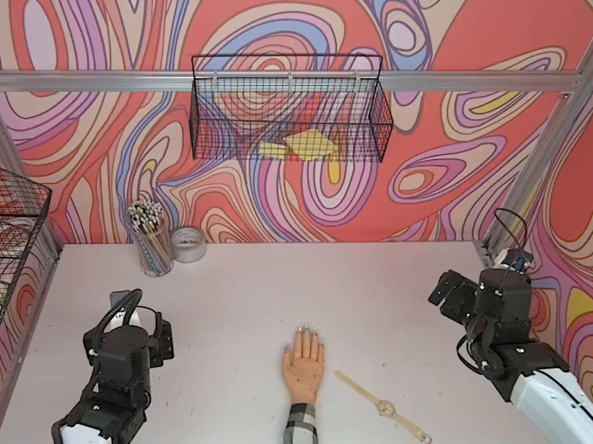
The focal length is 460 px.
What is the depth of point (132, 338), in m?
0.633
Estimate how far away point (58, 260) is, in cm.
121.7
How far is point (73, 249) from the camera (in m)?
1.253
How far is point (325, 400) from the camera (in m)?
0.951
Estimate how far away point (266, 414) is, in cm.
92.1
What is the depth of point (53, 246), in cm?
123.4
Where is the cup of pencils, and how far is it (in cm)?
(151, 227), 104.1 cm
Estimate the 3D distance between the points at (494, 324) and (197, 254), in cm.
75.0
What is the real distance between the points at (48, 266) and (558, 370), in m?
1.161
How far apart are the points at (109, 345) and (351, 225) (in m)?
0.804
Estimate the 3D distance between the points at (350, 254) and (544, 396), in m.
0.726
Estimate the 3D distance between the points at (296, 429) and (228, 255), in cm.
52.8
